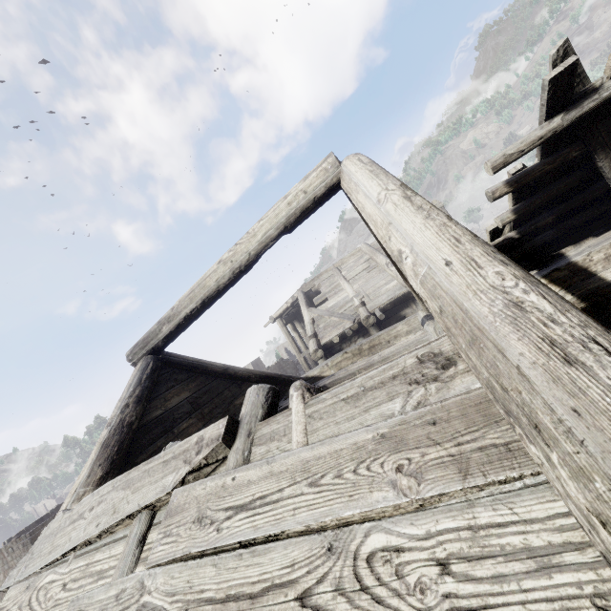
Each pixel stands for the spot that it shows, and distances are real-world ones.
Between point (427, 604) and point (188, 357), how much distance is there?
19.4 ft

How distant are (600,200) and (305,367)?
1500 centimetres

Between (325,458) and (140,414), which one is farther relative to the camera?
(140,414)

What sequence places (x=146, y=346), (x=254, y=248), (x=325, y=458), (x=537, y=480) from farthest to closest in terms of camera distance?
(x=146, y=346)
(x=254, y=248)
(x=325, y=458)
(x=537, y=480)

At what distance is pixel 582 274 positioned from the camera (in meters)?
5.21

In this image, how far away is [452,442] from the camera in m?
1.38

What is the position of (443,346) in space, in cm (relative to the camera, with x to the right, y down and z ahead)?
(83, 24, 184)

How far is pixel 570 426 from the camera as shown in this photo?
88cm

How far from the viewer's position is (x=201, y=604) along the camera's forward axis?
1.36m

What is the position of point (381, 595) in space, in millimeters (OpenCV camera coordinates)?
(268, 1023, 1079)

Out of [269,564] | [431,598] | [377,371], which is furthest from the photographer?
[377,371]

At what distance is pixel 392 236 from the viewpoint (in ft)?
7.18

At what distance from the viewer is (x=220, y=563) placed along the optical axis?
4.81 feet

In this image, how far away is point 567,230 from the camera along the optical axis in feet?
20.5

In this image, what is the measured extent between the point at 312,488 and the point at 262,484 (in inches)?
13.8

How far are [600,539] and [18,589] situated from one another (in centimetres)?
421

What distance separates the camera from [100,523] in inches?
95.3

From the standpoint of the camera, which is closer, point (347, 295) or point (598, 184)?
point (598, 184)

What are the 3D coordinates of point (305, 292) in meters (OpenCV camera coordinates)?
(-0.03, -0.77, 18.19)

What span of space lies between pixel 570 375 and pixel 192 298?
4850 millimetres

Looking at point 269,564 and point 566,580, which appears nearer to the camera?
point 566,580

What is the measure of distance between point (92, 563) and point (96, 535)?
6.9 inches

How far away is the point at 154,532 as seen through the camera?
2.14 meters
